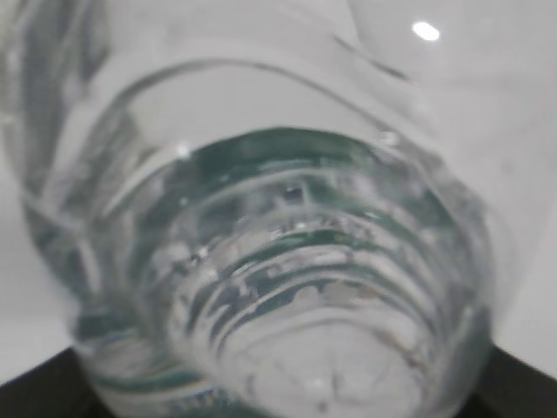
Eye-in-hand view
Question: The surface at <5, 269> to the surface at <47, 313>, how far (centimeters)?
Answer: 4 centimetres

Question: Estimate how far from the lens the surface at <57, 333> is. [centimeters]
Answer: 29 centimetres

Question: Let me know the depth of the surface at <12, 345>. [centimeters]
Answer: 27 centimetres

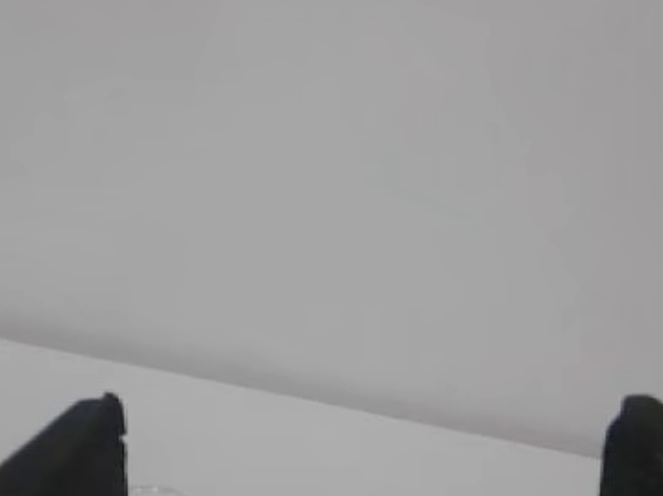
Question: The surface at <376, 315> to the surface at <280, 213>, how far (centimeters)?
Answer: 9 centimetres

Question: Estimate how far from the lens the surface at <280, 213> is. [centimeters]
Answer: 54 centimetres

Question: Let me know the depth of the surface at <87, 380>. [centimeters]
Answer: 57 centimetres

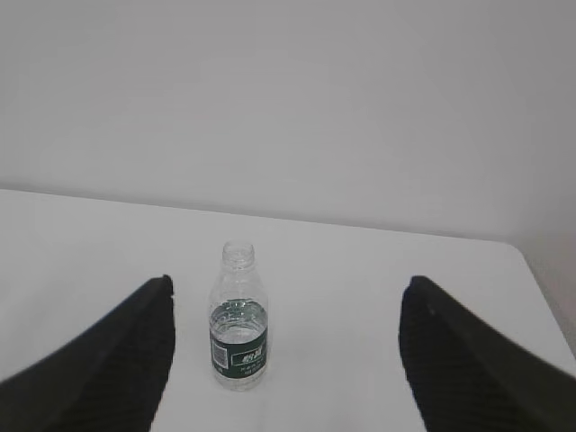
Question: The surface at <195, 128> to the surface at <25, 21>, how far (centimeters)?
Answer: 27 centimetres

Question: Estimate how far from the lens the surface at <195, 128> is. [centimeters]
Answer: 69 centimetres

Question: Let me know the depth of the surface at <5, 223>. [centimeters]
Answer: 69 centimetres

